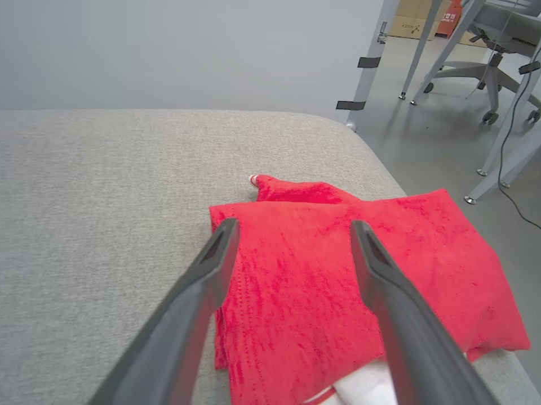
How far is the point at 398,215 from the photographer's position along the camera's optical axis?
9.23 inches

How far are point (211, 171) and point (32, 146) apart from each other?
17.8 cm

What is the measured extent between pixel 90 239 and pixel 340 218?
188mm

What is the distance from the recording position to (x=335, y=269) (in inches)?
7.35

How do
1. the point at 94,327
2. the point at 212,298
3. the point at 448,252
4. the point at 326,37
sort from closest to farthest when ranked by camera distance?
the point at 212,298, the point at 94,327, the point at 448,252, the point at 326,37

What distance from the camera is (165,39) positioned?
48.6 centimetres

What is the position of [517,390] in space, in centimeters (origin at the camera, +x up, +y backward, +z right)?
(-12.8, -17.2, 16.8)

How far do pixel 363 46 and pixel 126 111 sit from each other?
1.475ft

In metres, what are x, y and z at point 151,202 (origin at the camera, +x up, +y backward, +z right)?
(0.000, -0.238, -0.100)

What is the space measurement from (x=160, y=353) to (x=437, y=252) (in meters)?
0.213

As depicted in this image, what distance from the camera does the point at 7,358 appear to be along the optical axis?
5.90 inches

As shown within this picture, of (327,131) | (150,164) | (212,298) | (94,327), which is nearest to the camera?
(212,298)

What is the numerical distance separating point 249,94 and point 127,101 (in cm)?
24.3

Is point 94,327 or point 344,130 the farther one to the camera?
point 344,130

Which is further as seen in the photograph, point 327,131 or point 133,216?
point 327,131

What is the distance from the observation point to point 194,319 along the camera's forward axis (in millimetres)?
74

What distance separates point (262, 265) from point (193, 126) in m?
0.232

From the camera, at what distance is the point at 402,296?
0.070m

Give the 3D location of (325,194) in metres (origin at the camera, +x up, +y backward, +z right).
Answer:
(0.007, -0.241, 0.048)

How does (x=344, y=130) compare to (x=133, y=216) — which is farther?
(x=344, y=130)

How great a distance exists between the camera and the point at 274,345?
5.87 inches

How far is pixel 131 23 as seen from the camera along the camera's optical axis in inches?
18.22

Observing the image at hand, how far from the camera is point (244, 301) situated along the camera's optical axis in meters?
0.162
